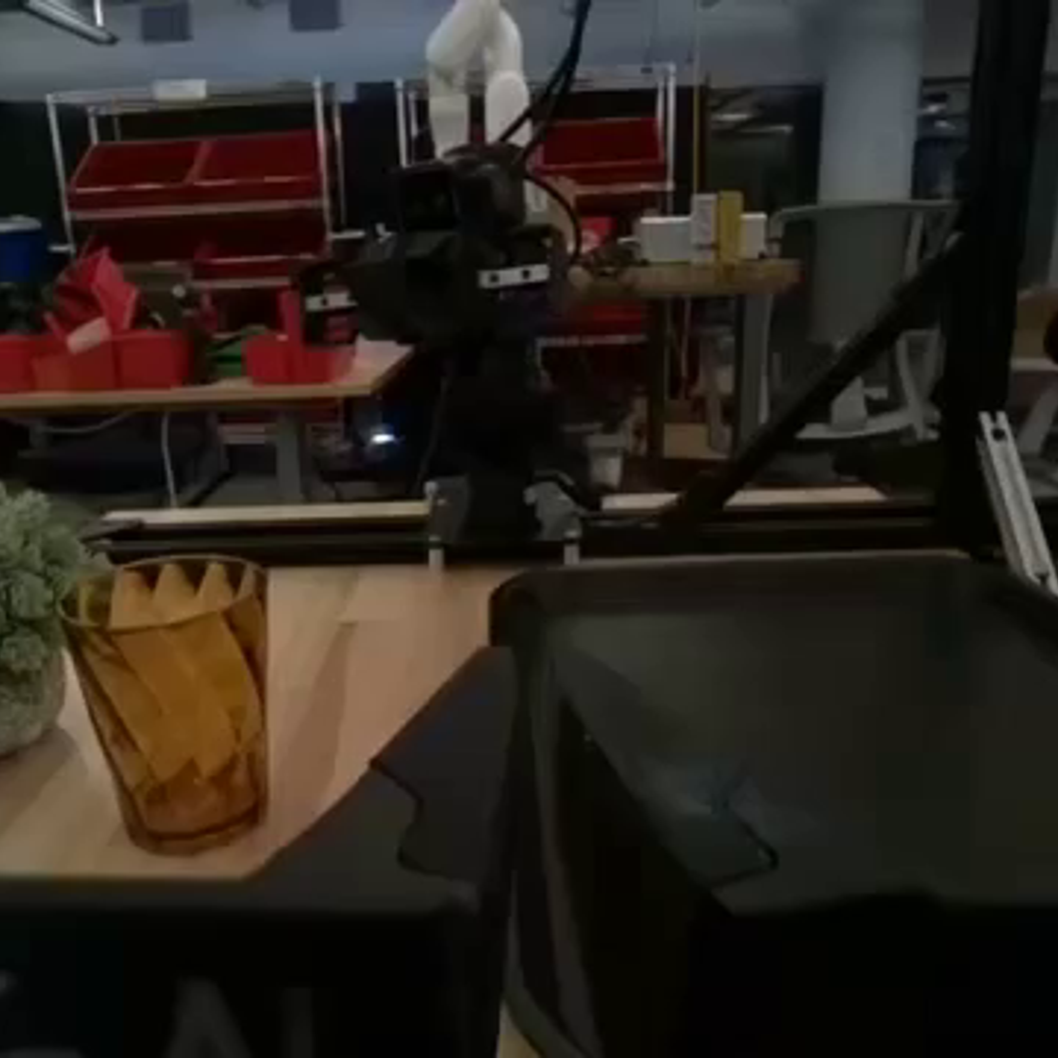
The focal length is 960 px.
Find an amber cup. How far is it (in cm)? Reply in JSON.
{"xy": [195, 753], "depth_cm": 41.3}
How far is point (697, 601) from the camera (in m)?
0.654
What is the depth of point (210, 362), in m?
2.421
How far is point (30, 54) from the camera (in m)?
4.614
